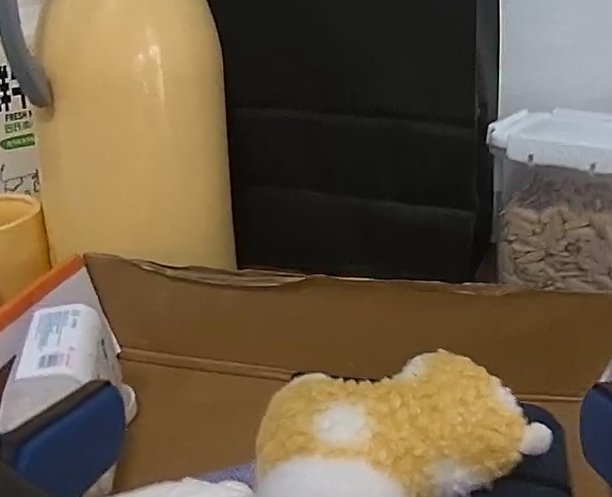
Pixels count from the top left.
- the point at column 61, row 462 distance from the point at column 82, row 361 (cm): 20.8
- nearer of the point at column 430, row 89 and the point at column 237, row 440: point at column 237, row 440
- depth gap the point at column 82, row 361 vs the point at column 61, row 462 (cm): 19.8
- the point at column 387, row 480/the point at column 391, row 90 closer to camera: point at column 387, row 480
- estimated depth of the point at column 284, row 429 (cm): 25.1
